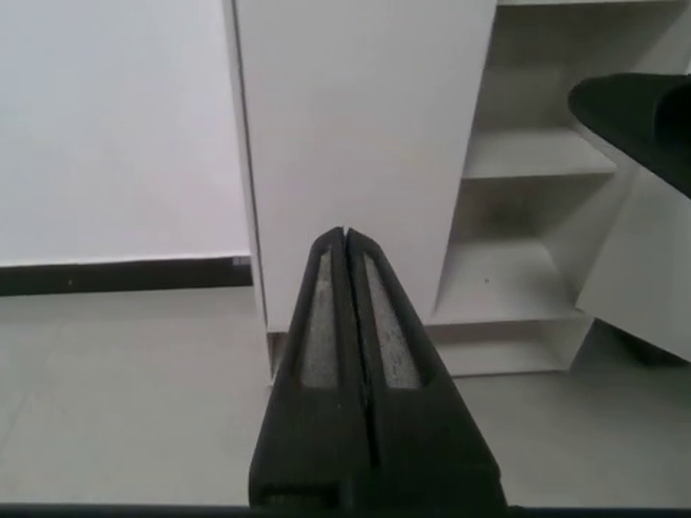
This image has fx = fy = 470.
Input: camera to the cabinet seen at [366, 130] distance pls
Use a full sentence.
Output: The cabinet seen at [366, 130] has a depth from the camera of 0.440 metres.
Input: How much distance separates the camera from pixel [573, 256]? Use a full sentence.
Output: Pixel [573, 256] has a depth from the camera of 0.640 metres.
Input: Please report the distance between the lens and pixel [648, 462]. Use a full sentence.
Output: From the lens, pixel [648, 462] is about 0.628 metres away.
Input: From the camera's viewpoint, is pixel [228, 269] closer in than pixel [43, 459]? (yes/no)
Output: no
Input: I'm checking: pixel [137, 74] further than 0.9 metres from the camera? (yes/no)
Output: no
Input: Looking at this photo, what's the depth of pixel [206, 76]? Use a full sentence.
Output: Along the camera's viewing axis, pixel [206, 76] is 0.607 metres out.
Input: Need depth of pixel [20, 163] from the camera. Use a full sentence.
Output: The estimated depth of pixel [20, 163] from the camera is 0.636 metres.
Input: Checking: how far is the cabinet seen at [366, 130] from pixel [228, 269]? Use a full sentence.
Output: Going straight from the cabinet seen at [366, 130] to pixel [228, 269] covers 0.420 metres.
